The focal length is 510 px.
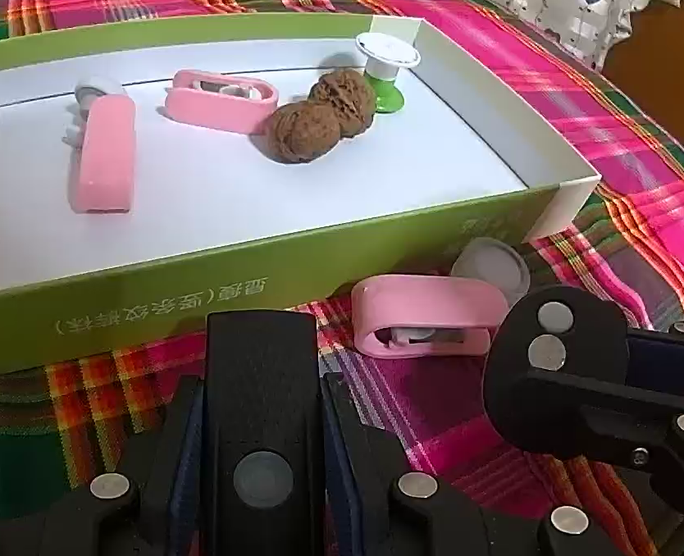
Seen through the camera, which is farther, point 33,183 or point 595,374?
point 33,183

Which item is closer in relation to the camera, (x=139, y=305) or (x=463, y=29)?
(x=139, y=305)

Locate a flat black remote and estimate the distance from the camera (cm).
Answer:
(261, 435), 10.6 cm

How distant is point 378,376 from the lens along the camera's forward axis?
153mm

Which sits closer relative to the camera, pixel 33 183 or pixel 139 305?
pixel 139 305

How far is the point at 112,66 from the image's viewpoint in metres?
0.203

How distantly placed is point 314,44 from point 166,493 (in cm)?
23.7

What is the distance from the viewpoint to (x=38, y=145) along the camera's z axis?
0.175 meters

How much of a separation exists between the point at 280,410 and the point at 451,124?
20.2cm

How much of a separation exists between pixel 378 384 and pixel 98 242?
0.103m

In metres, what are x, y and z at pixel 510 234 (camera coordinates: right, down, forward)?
(0.069, -0.017, 0.197)

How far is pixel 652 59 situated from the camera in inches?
33.74

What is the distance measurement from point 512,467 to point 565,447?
32 millimetres

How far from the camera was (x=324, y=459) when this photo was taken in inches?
4.19

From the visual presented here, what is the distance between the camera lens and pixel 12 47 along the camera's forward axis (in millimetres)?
169

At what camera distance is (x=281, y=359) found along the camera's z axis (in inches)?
4.57

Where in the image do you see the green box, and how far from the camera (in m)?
(179, 312), 0.132 m

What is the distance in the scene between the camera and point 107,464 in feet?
0.373

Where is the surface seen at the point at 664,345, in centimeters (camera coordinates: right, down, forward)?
(9.4, 2.0, 12.4)
